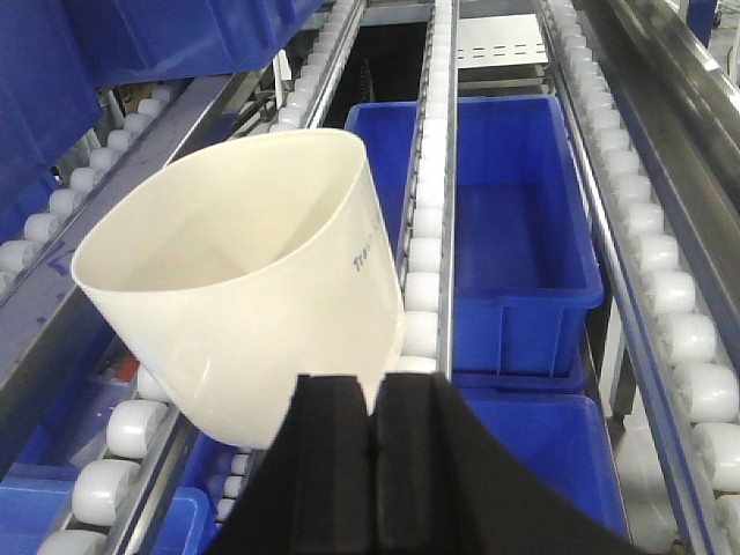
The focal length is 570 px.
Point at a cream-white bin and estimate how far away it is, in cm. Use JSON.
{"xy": [204, 295], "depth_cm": 21.7}
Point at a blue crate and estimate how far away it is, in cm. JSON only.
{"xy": [134, 41], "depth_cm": 57.0}
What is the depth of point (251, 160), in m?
0.32
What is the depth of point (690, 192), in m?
0.45
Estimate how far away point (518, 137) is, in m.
0.97
